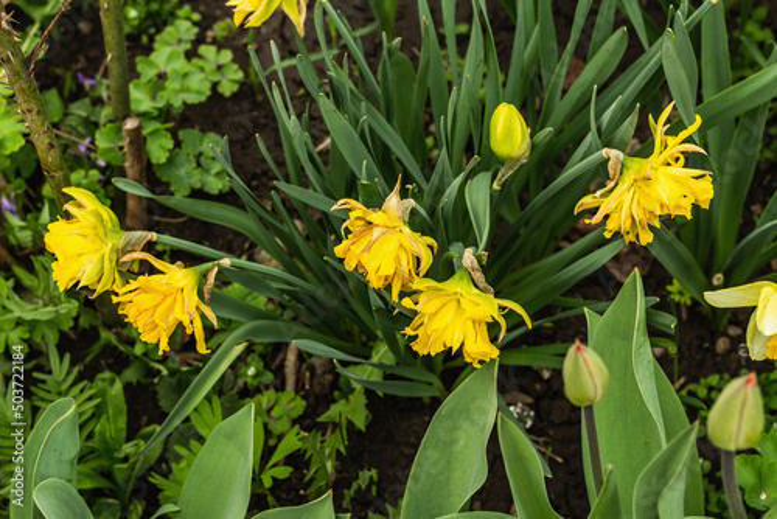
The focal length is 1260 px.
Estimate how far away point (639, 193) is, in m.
0.701
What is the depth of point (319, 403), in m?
0.923
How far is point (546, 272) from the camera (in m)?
0.822
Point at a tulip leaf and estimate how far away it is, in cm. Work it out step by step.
Location: (627, 389)
Edge pixels: (627, 280), (630, 507)
Size in pixels = √((630 − 627)² + (507 − 280)²) = 227 px
Real size ≈ 12.5 cm
Depth = focal length × real size ÷ size in pixels = 1260 × 12.5 ÷ 227 = 69.4 cm
